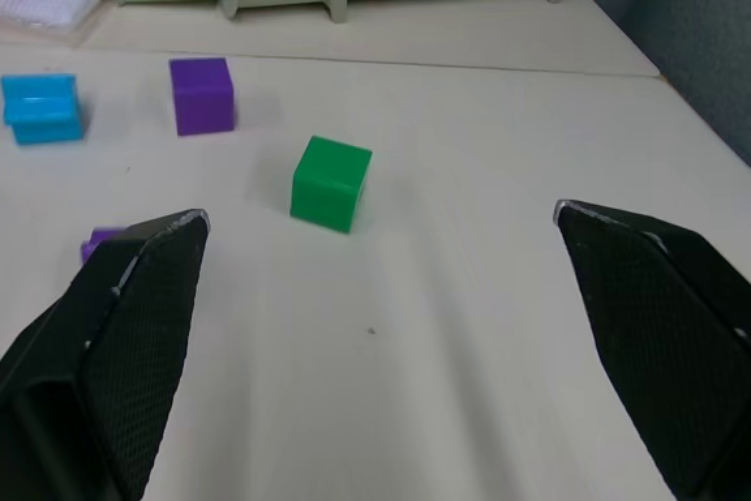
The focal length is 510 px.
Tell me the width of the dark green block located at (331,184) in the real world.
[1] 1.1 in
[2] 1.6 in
[1]
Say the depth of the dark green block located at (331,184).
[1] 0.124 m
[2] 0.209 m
[2]
